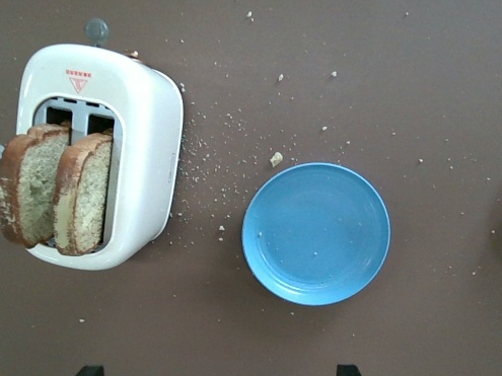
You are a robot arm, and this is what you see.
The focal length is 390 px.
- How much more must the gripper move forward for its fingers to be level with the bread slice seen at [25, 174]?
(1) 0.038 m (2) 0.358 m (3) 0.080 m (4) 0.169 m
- 4
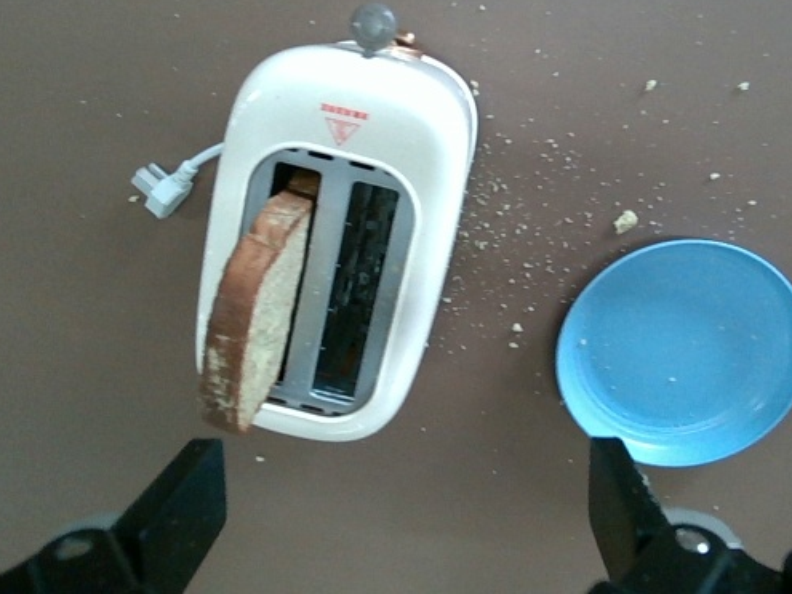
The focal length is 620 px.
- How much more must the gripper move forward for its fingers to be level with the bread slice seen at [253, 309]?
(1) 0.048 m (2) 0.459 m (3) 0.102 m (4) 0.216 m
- 3
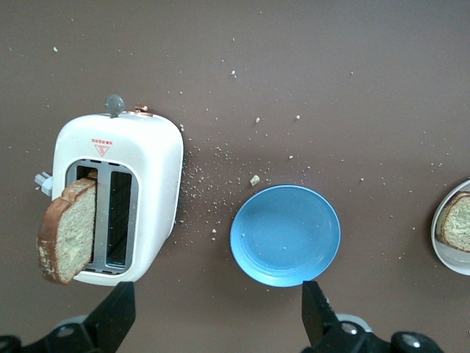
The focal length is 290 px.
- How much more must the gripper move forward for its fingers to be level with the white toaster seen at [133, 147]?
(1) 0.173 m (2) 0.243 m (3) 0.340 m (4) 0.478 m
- 1
